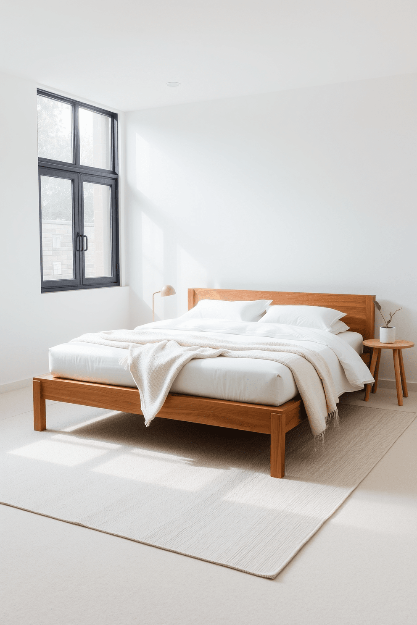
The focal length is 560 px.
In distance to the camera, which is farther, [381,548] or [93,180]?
[93,180]

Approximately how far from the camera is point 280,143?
5.14 m

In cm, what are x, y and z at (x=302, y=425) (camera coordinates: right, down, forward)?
(64, 78, 381)

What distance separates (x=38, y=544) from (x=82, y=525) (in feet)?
0.67

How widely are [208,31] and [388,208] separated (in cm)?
210

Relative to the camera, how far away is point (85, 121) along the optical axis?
18.4ft

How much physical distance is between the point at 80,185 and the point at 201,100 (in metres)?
1.45

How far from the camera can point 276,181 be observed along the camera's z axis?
5195mm

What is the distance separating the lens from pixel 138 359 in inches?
133

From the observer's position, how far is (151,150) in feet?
19.1

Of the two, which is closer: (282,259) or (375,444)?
(375,444)

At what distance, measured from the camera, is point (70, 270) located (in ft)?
18.1

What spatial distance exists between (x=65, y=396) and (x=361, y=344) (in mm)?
2422

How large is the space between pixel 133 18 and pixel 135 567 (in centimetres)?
311

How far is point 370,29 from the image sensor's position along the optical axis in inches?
143

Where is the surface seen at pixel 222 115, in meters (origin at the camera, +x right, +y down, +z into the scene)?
(0.14, -1.91, 5.38)

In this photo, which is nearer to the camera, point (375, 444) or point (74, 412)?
point (375, 444)

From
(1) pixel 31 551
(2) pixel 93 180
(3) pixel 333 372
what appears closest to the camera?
(1) pixel 31 551

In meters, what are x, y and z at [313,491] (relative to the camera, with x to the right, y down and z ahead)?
(0.51, 0.88, 2.72)

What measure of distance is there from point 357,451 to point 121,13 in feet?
9.87

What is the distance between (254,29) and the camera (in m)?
3.62

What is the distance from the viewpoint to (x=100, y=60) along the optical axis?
4250 millimetres

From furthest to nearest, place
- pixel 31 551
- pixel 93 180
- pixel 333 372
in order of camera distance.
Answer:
pixel 93 180, pixel 333 372, pixel 31 551
